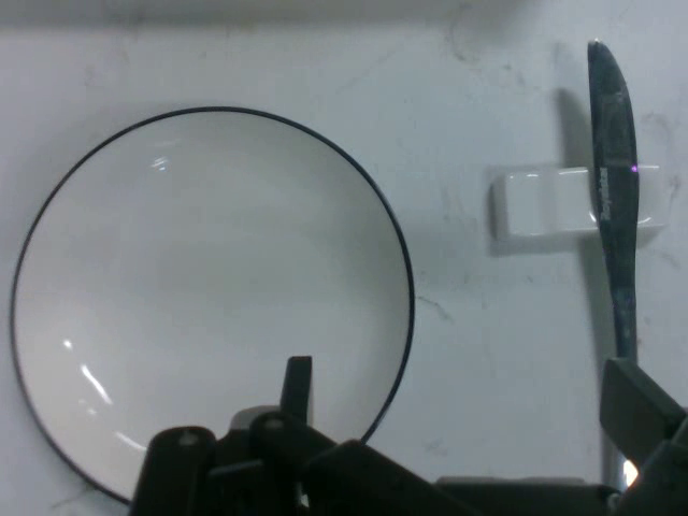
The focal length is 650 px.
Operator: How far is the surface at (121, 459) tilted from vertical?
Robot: around 47°
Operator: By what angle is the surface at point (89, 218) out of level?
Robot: around 27°
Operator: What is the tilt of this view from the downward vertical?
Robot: around 8°
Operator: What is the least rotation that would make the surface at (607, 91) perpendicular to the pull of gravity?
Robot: around 11°
